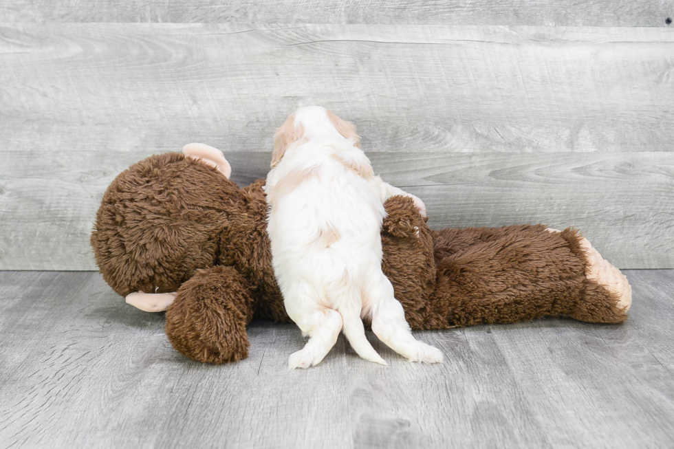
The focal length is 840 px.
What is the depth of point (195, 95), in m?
1.153
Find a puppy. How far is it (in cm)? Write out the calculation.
Position in the image: (333, 240)
Edge pixels: (300, 108), (364, 357)
Apparent span = √((364 - 300)² + (357 - 108)²) = 257 px
True span ≈ 28.8 cm
Distance from the camera = focal length · true span / apparent span = 840 · 28.8 / 257 = 94.1 cm
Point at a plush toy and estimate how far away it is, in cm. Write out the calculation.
Position in the image: (239, 280)
Edge pixels: (91, 239), (627, 289)
Apparent span = √((627 - 91)² + (289 - 239)²) = 538 px
True span ≈ 64.9 cm
Distance from the camera = focal length · true span / apparent span = 840 · 64.9 / 538 = 101.3 cm
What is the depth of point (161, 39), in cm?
113.6
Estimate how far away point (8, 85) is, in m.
1.157
